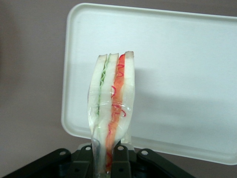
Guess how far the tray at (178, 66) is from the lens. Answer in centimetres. 26.9 cm.
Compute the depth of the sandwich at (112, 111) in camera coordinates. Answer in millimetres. 131 mm.
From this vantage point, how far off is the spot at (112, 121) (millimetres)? 128 mm.
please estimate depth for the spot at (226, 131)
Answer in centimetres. 27.7 cm.
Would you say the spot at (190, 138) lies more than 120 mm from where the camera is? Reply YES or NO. YES.
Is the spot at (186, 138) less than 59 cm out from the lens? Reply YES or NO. YES.
